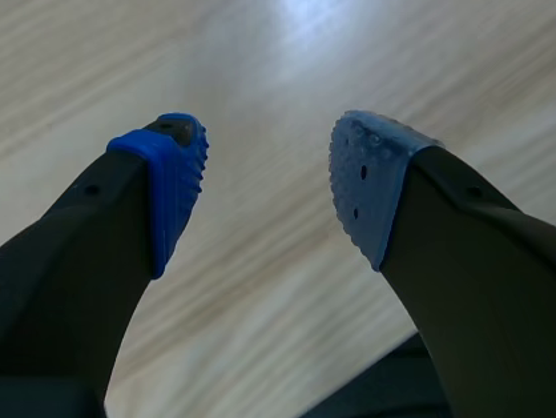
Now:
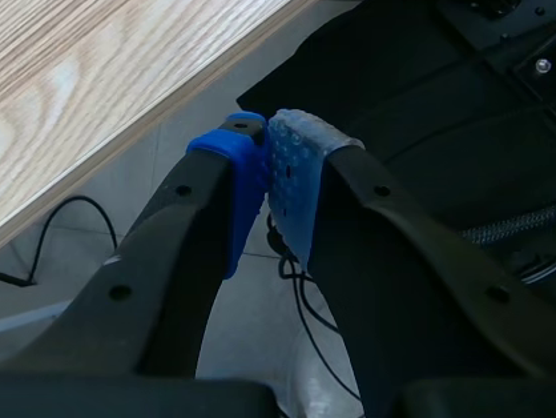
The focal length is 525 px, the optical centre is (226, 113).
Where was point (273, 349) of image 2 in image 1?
out of view
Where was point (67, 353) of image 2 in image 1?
on the gripper
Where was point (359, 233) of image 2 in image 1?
on the gripper
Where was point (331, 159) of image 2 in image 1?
on the gripper
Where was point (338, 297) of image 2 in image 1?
on the gripper
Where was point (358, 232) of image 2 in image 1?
on the gripper
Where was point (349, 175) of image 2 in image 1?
on the gripper
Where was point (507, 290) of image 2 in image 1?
on the gripper
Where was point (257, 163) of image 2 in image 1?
on the gripper
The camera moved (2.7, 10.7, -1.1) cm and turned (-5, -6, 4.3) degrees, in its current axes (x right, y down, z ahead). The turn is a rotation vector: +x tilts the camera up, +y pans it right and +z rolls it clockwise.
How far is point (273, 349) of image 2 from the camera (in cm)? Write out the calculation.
Match in image 1: out of view, so can't triangulate
Estimated depth ~ 84.3 cm
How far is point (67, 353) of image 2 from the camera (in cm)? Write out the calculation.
Match in image 1: it moves with the camera, so can't triangulate
Estimated depth ~ 5.5 cm
